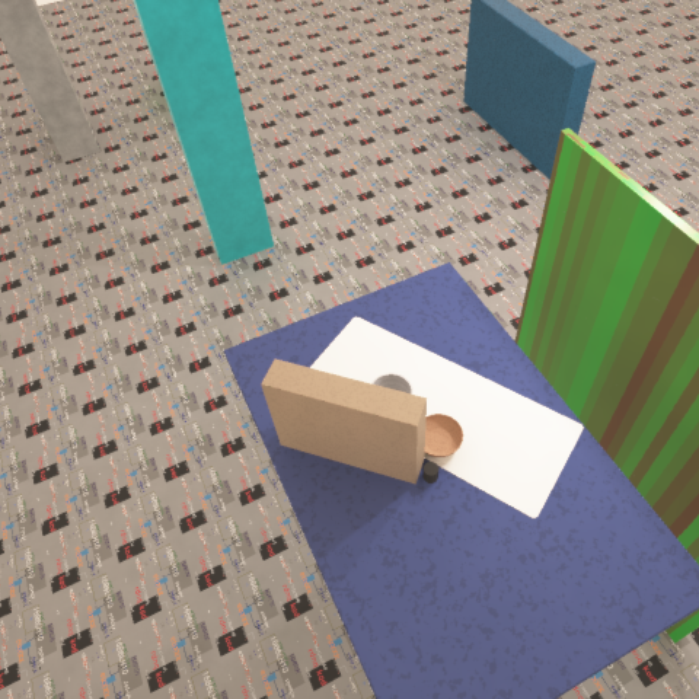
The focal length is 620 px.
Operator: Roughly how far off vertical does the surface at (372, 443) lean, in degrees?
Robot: About 0 degrees.
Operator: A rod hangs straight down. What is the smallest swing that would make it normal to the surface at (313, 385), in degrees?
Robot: About 0 degrees.
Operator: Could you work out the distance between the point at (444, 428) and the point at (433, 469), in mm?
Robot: About 102 mm.
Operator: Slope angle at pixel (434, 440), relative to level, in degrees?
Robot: About 1 degree.
